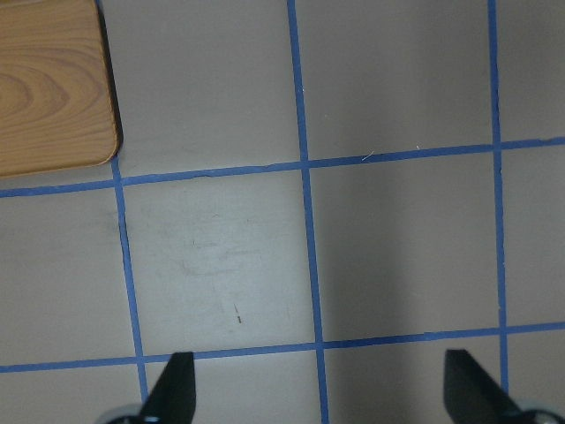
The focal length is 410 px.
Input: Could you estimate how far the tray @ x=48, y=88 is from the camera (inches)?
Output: 20.2 in or so.
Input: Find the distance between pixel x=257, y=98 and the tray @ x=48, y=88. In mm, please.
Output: That's roughly 264 mm.
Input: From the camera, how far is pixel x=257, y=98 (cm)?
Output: Its depth is about 51.2 cm.
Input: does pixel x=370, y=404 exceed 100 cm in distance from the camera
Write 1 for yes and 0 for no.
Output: 0
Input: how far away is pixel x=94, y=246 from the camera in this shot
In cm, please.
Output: Close to 53.6 cm.
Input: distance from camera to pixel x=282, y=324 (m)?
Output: The depth is 0.541 m.
